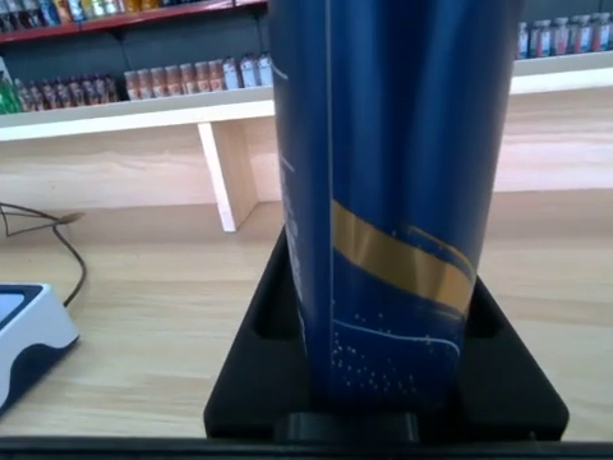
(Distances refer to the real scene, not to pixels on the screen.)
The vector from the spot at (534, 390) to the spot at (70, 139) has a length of 76 centimetres.
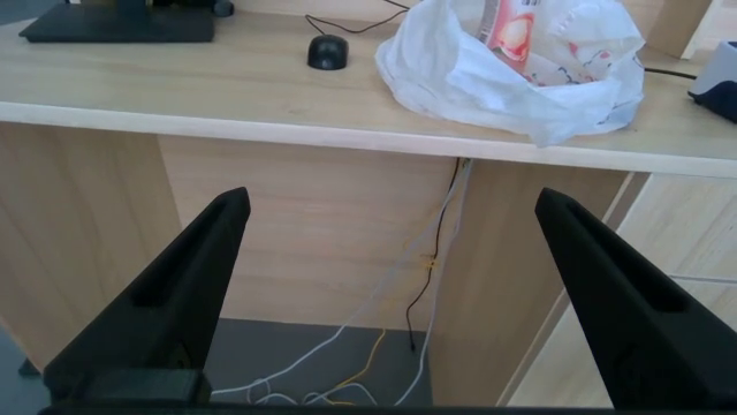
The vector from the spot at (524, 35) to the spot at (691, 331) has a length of 40 centimetres.
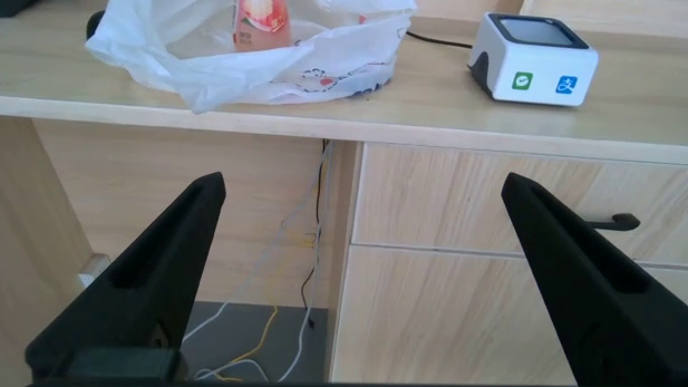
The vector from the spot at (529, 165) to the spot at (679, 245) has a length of 23 centimetres.
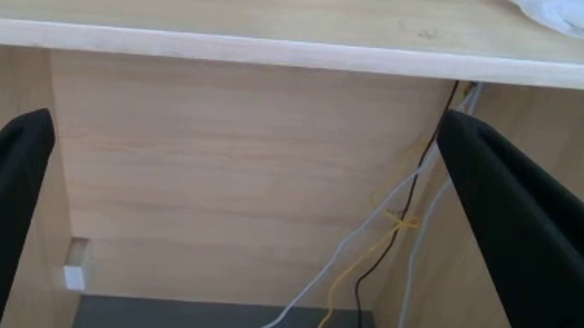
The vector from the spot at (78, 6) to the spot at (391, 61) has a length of 21 centimetres.
